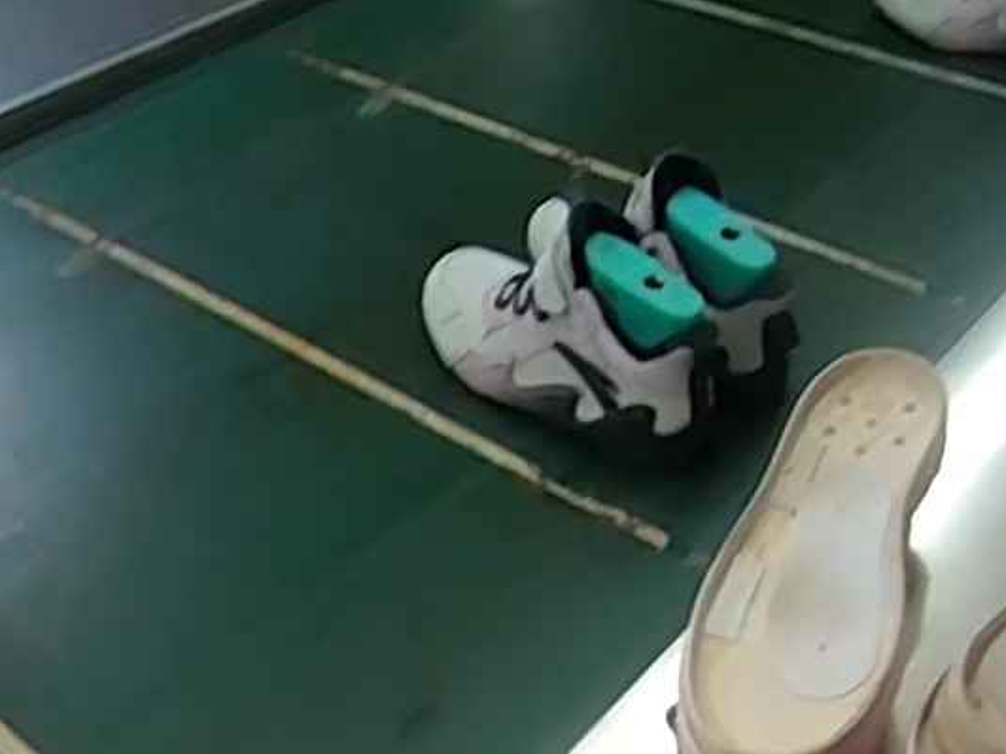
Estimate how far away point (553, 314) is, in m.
0.728
